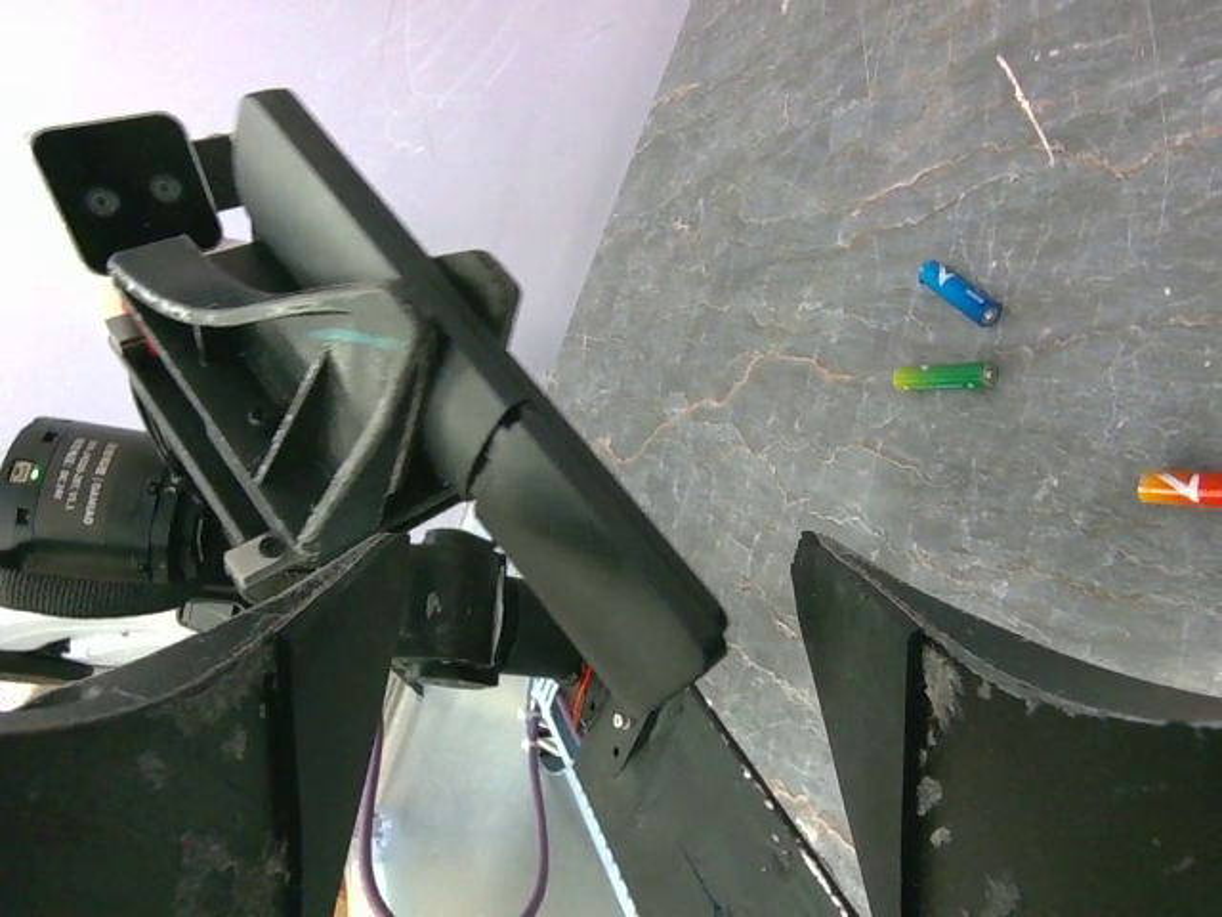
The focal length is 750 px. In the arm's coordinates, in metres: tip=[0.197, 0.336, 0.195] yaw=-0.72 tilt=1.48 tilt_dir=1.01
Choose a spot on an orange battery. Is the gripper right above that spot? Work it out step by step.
Orange battery: at (1177, 488)
Going straight down, the gripper lands at: (596, 551)
Gap right in the picture ≈ 0.041 m
Gap up in the picture ≈ 0.040 m
Picture right, in the arm's axes = (cos(yaw), sin(yaw)) = (cos(-0.72), sin(-0.72)) = (0.752, -0.659)
Picture up, in the arm's axes = (-sin(yaw), cos(yaw)) = (0.659, 0.752)
Move = gap right × picture right + gap up × picture up = 0.041 × (0.752, -0.659) + 0.040 × (0.659, 0.752) = (0.057, 0.003) m
Target = tip + move = (0.197, 0.336) + (0.057, 0.003) = (0.254, 0.339) m
Distance to move = √(0.057² + 0.003²) = 0.057 m
Lined up (within 0.02 m)? 0.057 ≥ 0.02, so no
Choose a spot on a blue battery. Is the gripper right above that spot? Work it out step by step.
Blue battery: at (940, 277)
Going straight down, the gripper lands at: (596, 551)
Gap right in the picture ≈ -0.007 m (measured parallel to the ground, though from here the point appears right of the landing spot)
Gap up in the picture ≈ 0.159 m
Picture right, in the arm's axes = (cos(yaw), sin(yaw)) = (cos(-0.72), sin(-0.72)) = (0.752, -0.659)
Picture up, in the arm's axes = (-sin(yaw), cos(yaw)) = (0.659, 0.752)
Move = gap right × picture right + gap up × picture up = -0.007 × (0.752, -0.659) + 0.159 × (0.659, 0.752) = (0.100, 0.124) m
Target = tip + move = (0.197, 0.336) + (0.100, 0.124) = (0.297, 0.460) m
Distance to move = √(0.100² + 0.124²) = 0.159 m
Lined up (within 0.02 m)? 0.159 ≥ 0.02, so no
